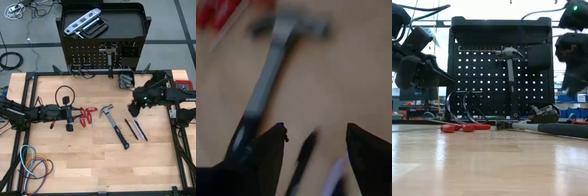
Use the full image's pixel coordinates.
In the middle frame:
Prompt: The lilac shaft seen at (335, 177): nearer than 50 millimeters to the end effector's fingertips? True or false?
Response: False.

